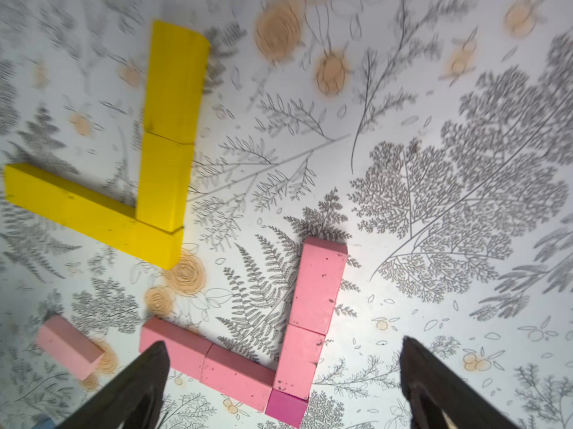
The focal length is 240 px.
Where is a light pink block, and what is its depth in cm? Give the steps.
Position in the image: (72, 349)
Edge pixels: (42, 325), (95, 369)
Apparent size = √((95 - 42)² + (369 - 325)²) = 69 px
True size ≈ 6.7 cm
Distance from the camera = focal length × true size / apparent size = 240 × 6.7 / 69 = 23.3 cm
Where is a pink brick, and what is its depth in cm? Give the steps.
Position in the image: (232, 374)
Edge pixels: (204, 362), (270, 392)
Apparent size = √((270 - 204)² + (392 - 362)²) = 72 px
True size ≈ 6.1 cm
Distance from the camera = focal length × true size / apparent size = 240 × 6.1 / 72 = 20.3 cm
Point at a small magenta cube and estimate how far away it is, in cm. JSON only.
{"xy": [287, 407], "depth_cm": 20.2}
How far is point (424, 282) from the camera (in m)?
0.168
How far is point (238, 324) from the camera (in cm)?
21.0
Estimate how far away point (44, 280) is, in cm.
24.9
